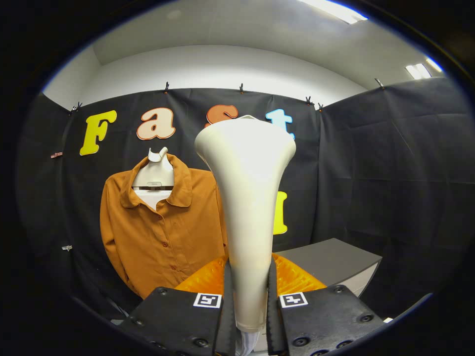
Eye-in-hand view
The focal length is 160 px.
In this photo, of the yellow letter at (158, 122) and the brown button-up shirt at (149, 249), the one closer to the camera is the brown button-up shirt.
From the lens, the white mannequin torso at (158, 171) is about 427 mm away.
